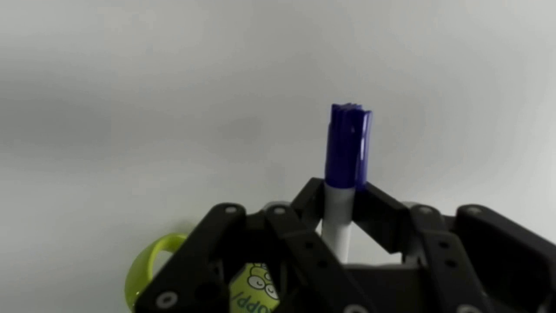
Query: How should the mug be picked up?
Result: Grip it gently by the handle or rim and keep it upright.
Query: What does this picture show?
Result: A black gripper holds a white marker with a blue cap over a pale surface, with a yellow-green mug partly hidden below.
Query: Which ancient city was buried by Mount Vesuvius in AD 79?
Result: Pompeii was buried by the eruption of Mount Vesuvius in AD 79.
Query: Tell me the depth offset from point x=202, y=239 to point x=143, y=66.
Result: 0.092 m.
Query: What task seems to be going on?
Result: A gripper is holding a marker above a mug, perhaps to put it inside.
